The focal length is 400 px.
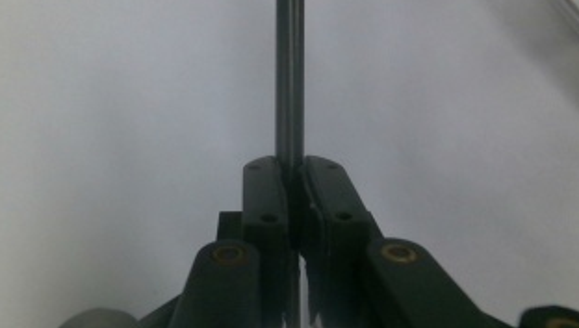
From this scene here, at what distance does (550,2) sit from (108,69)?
0.571 ft

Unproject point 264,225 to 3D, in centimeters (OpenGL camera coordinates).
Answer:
(-0.5, -1.1, -7.3)

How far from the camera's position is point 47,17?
6.53 inches

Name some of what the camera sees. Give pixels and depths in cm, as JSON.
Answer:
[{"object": "stick", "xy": [290, 56], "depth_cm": 8.9}]

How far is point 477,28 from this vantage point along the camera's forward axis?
0.16 metres

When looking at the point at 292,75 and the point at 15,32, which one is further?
the point at 15,32

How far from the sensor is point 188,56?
0.16 meters

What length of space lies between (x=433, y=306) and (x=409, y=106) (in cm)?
11.0

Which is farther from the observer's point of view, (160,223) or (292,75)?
(160,223)

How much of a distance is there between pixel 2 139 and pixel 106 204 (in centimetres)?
5.5

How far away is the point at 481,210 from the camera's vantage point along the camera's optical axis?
0.15 metres

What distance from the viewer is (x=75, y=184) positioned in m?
0.16

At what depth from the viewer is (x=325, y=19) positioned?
0.530 ft

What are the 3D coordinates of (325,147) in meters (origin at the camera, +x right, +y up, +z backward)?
(0.013, 0.006, -0.155)

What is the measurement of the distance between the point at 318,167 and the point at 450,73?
9.1 cm

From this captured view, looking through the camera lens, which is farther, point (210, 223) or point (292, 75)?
point (210, 223)

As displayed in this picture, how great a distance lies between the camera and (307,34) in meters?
0.16

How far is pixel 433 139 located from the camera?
0.506 feet
